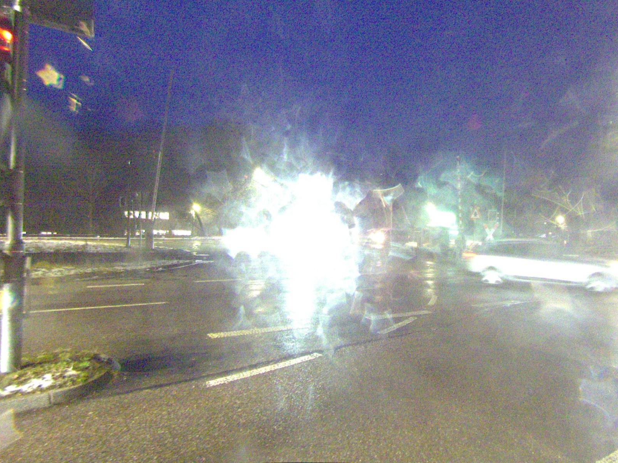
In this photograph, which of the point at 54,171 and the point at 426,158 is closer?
the point at 426,158

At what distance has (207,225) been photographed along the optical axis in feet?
208

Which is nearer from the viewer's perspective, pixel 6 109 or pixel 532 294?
pixel 6 109

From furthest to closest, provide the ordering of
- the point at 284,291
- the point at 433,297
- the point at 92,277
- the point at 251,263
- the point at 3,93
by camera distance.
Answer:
the point at 251,263 → the point at 92,277 → the point at 284,291 → the point at 433,297 → the point at 3,93

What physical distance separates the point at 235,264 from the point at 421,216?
3262cm

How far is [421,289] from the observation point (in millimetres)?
10087

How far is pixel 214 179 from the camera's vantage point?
47.8 metres

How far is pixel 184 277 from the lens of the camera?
11837 mm

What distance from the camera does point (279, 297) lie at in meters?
8.96

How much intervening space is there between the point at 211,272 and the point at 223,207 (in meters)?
41.2

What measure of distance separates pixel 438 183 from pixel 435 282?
11357 mm

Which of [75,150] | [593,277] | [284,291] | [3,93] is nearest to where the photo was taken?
[3,93]

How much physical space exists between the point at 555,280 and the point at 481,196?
401 inches

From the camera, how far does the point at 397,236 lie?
56.1 m

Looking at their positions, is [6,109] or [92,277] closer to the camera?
[6,109]

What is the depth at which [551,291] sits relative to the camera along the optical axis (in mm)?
11220

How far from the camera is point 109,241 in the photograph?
25.9 meters

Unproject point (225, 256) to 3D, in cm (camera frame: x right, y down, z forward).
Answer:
(-448, 131, 2040)

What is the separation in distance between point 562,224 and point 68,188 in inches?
1969

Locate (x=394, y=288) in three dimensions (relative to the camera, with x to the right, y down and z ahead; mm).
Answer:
(2390, 1544, 10672)

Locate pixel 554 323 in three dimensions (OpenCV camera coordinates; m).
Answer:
(7.16, 2.60, 11.10)

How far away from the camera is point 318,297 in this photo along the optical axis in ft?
29.5

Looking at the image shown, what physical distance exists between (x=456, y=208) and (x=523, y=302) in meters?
10.7
